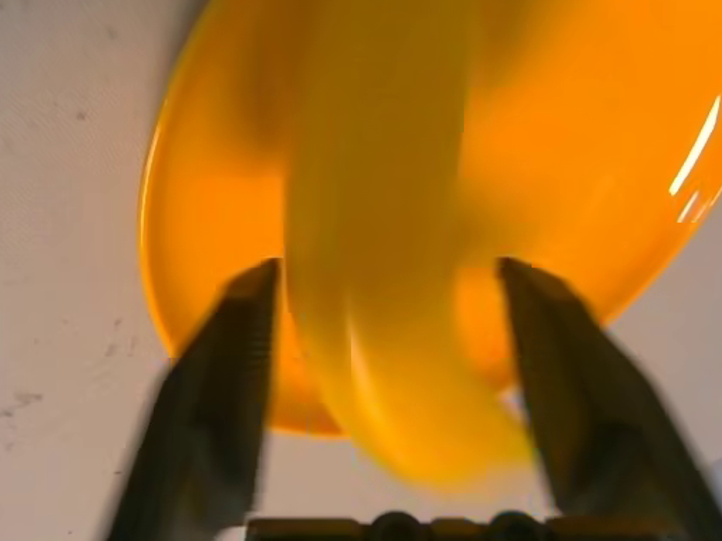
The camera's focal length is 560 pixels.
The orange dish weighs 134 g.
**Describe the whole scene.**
The camera looks down at a glossy orange plate or dish on a pale surface with a few dark marks. A long, curved yellow object, probably a banana, is close to the camera and out of focus. Two dark gripper jaws reach in from the bottom, one on each side of it.

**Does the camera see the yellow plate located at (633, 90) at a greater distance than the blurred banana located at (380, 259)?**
Yes.

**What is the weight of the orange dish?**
The orange dish weighs 134 g.

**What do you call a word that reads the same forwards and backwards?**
It is called a palindrome.

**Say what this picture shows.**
A blurry yellow banana-like object is between two dark gripper jaws, above a shiny orange dish on a pale surface.

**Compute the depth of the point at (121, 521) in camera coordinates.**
2.6 in.

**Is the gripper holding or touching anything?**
A blurry yellow object that looks like a banana is between the gripper's jaws, though it isn't clear whether they are touching it.

